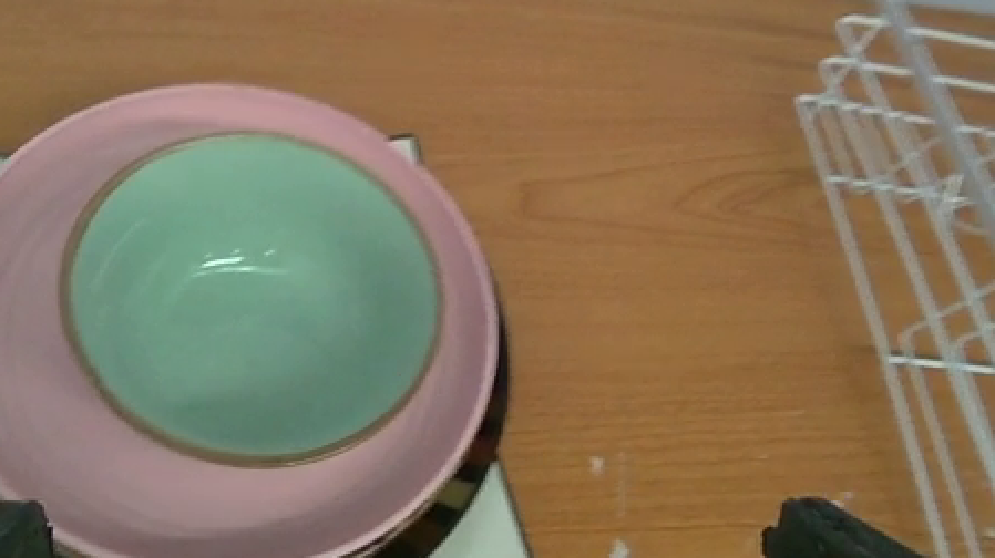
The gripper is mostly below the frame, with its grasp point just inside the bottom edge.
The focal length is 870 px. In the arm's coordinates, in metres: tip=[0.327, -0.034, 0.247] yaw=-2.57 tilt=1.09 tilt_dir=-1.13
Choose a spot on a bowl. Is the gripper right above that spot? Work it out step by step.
Bowl: at (247, 293)
Where the gripper would land: below the picture
Error right in the picture ≈ -0.015 m
Error up in the picture ≈ 0.143 m
Picture right, in the arm's axes = (cos(yaw), sin(yaw)) = (cos(-2.57), sin(-2.57)) = (-0.841, -0.541)
Picture up, in the arm's axes = (-sin(yaw), cos(yaw)) = (0.541, -0.841)
Move = error right · picture right + error up · picture up = -0.015 · (-0.841, -0.541) + 0.143 · (0.541, -0.841) = (0.090, -0.112) m
Goal = tip + move = (0.327, -0.034) + (0.090, -0.112) = (0.417, -0.146) m
Length of the move = √(0.090² + (-0.112)²) = 0.144 m
Lined up (within 0.02 m)? 0.144 ≥ 0.02, so no
